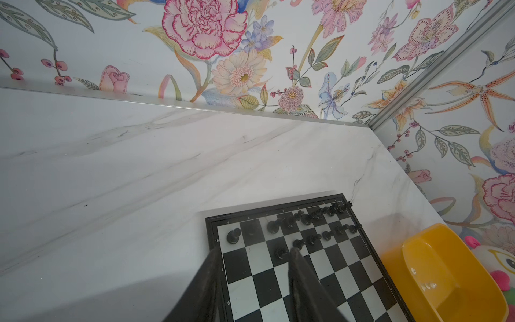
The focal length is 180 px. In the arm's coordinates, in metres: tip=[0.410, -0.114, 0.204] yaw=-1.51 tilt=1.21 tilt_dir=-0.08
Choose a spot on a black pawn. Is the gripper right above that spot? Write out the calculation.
Black pawn: at (233, 236)
Where the gripper would land: (197, 300)
Offset right in the image ≈ 0.032 m
Offset up in the image ≈ 0.066 m
Image right, in the arm's axes = (cos(yaw), sin(yaw)) = (cos(-1.51), sin(-1.51)) = (0.061, -0.998)
Image up, in the arm's axes = (-sin(yaw), cos(yaw)) = (0.998, 0.061)
Move = offset right × image right + offset up × image up = 0.032 × (0.061, -0.998) + 0.066 × (0.998, 0.061) = (0.068, -0.028) m
New position = tip + move = (0.410, -0.114) + (0.068, -0.028) = (0.478, -0.142) m
Length of the move = √(0.068² + (-0.028)²) = 0.074 m
Lined up (within 0.02 m)? 0.074 ≥ 0.02, so no
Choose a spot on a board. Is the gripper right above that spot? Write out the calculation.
Board: at (344, 260)
Where the gripper would land: (197, 300)
Offset right in the image ≈ 0.242 m
Offset up in the image ≈ 0.056 m
Image right, in the arm's axes = (cos(yaw), sin(yaw)) = (cos(-1.51), sin(-1.51)) = (0.061, -0.998)
Image up, in the arm's axes = (-sin(yaw), cos(yaw)) = (0.998, 0.061)
Move = offset right × image right + offset up × image up = 0.242 × (0.061, -0.998) + 0.056 × (0.998, 0.061) = (0.071, -0.238) m
New position = tip + move = (0.410, -0.114) + (0.071, -0.238) = (0.481, -0.352) m
Length of the move = √(0.071² + (-0.238)²) = 0.248 m
Lined up (within 0.02 m)? 0.248 ≥ 0.02, so no
